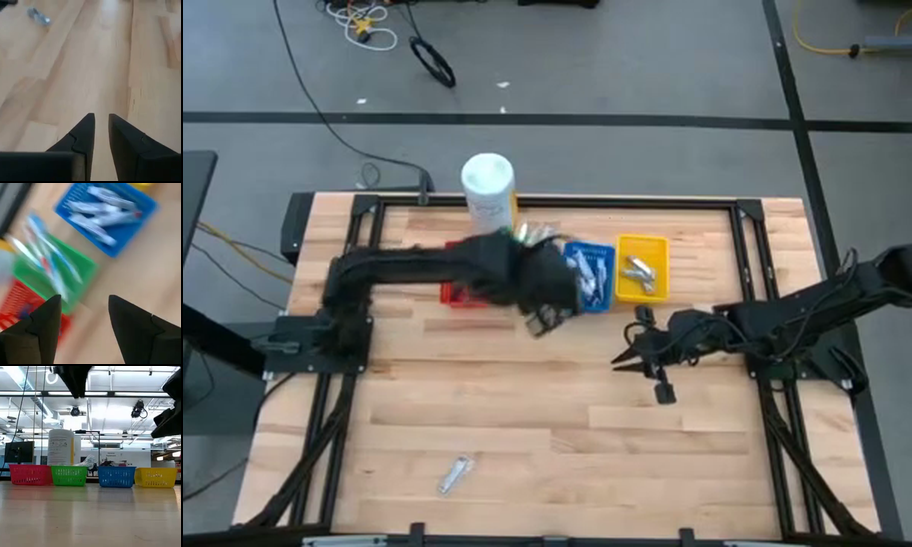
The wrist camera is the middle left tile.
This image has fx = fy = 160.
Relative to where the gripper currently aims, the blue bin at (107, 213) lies 5.8 cm to the right and 6.0 cm up.
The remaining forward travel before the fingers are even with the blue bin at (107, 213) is 23.8 cm.
